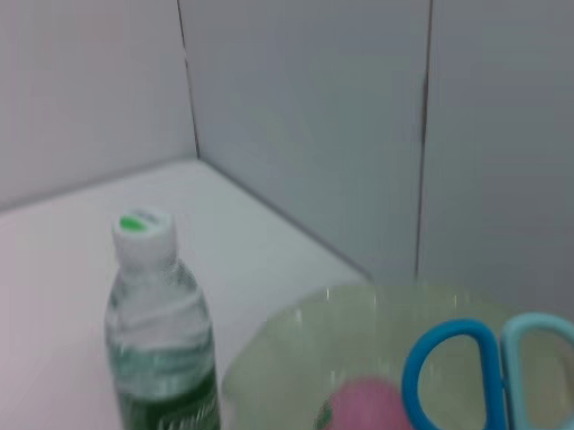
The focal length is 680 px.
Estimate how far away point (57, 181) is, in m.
0.77
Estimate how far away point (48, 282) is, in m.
0.63
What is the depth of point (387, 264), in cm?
60.1
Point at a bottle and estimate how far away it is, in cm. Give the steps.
Location: (160, 358)
Opposite edges: (106, 343), (212, 333)
Size in the image = √((212 − 106)² + (343 − 333)²) = 106 px
Real size ≈ 5.9 cm
Depth = focal length × real size ÷ size in the image = 680 × 5.9 ÷ 106 = 37.8 cm
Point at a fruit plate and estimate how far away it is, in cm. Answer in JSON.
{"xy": [270, 358], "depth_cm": 46.5}
